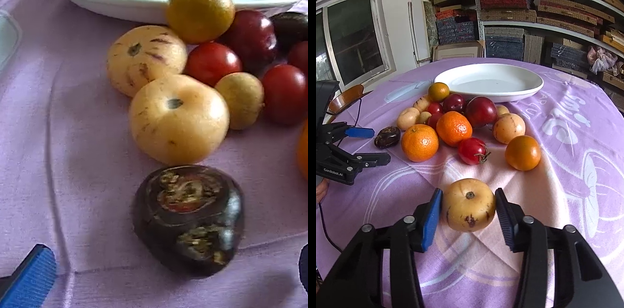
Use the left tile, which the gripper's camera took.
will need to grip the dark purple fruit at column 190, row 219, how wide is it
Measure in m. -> 0.041 meters
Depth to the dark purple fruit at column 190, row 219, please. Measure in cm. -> 10.4 centimeters
